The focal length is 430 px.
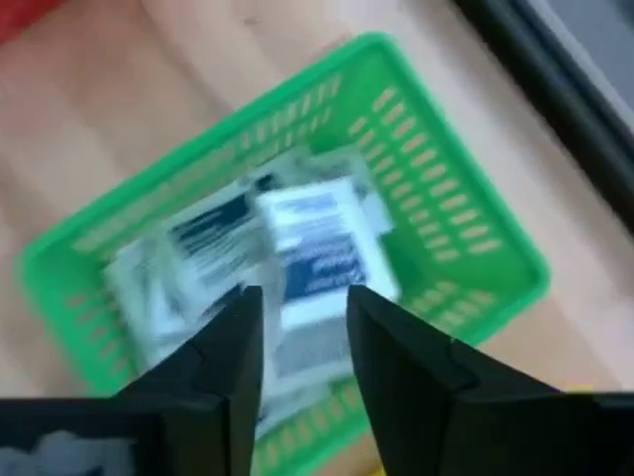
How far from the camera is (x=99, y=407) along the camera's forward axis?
3.3cm

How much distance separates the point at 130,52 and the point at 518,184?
200mm

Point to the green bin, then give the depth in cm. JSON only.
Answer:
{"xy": [474, 198], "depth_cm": 16.5}

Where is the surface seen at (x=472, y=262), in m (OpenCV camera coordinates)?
(0.063, 0.010, 0.183)

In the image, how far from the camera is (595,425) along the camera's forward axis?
0.040 metres

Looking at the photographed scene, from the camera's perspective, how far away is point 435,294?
19.9cm

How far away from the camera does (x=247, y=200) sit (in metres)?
0.179

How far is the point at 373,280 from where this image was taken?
0.156 m

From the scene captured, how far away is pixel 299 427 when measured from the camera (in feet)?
0.513

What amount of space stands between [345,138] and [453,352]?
5.64 inches

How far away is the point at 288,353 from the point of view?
0.153 meters

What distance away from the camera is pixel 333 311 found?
15.5cm

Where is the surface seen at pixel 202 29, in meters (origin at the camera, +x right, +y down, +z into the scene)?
(-0.055, -0.101, 0.203)

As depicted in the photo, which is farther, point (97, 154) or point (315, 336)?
point (97, 154)

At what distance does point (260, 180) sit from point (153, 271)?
5.9 cm

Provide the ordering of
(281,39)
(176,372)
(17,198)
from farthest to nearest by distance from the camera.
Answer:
(281,39)
(17,198)
(176,372)

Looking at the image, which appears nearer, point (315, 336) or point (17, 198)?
point (315, 336)

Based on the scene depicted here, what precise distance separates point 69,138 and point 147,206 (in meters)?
0.072

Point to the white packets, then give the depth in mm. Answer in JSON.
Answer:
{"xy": [315, 238], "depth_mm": 159}
